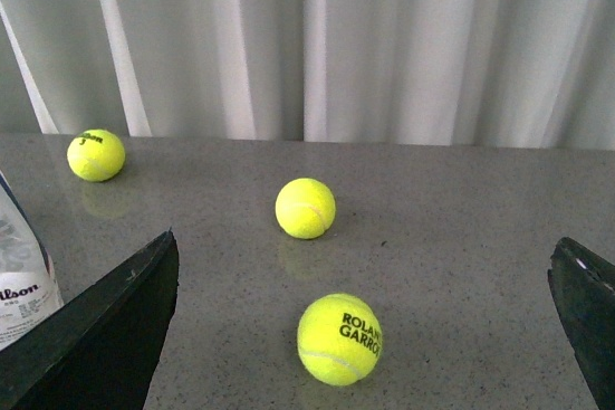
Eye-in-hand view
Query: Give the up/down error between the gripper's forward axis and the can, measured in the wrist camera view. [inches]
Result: down by 6.1 in
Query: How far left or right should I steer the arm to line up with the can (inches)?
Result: left by 8.2 in
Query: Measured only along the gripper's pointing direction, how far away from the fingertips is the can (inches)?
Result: 4.9 in
